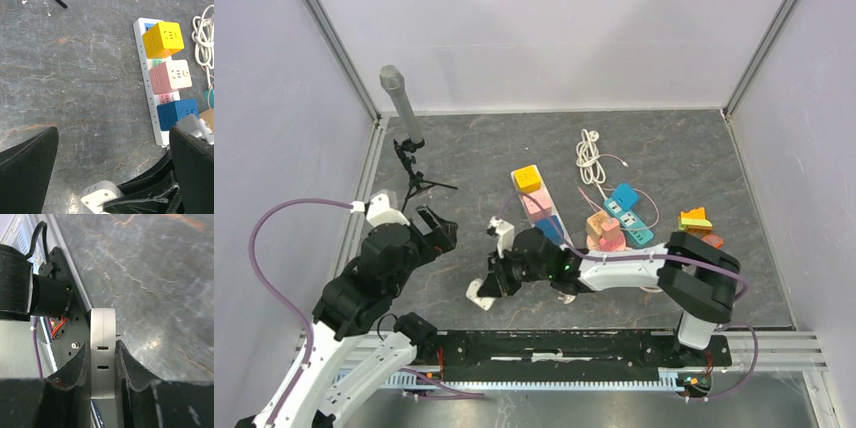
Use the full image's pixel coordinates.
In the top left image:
To line the gripper up with the yellow cube at (163, 40), it needs to move 10.0 centimetres to the right.
To line the gripper up with the power strip at (145, 73), it needs to move 7.3 centimetres to the right.
